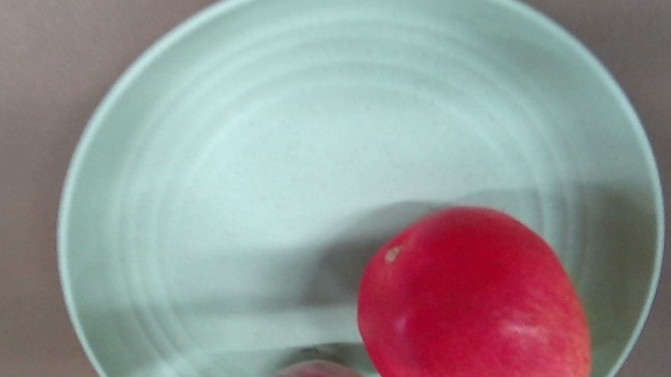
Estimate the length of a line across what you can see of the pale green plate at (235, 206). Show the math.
True span ≈ 21.7 cm
Edge pixels: (59, 217), (663, 217)
Span in pixels = 663 − 59 = 604 px
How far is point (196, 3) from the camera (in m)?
0.195
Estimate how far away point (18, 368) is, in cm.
25.8
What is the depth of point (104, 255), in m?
0.217
